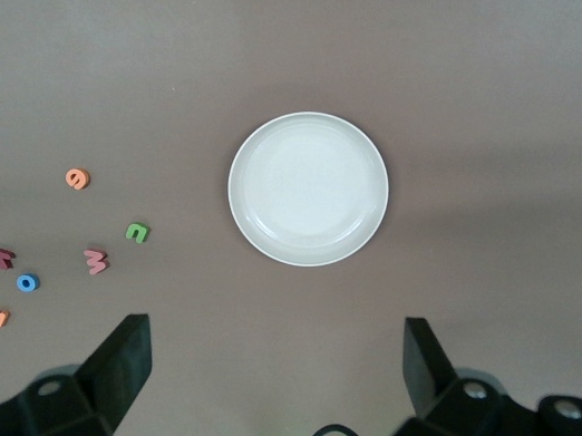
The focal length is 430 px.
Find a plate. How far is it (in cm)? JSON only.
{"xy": [308, 184], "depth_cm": 55.5}
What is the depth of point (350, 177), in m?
0.552
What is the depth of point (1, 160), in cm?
55.5
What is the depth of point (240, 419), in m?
0.636
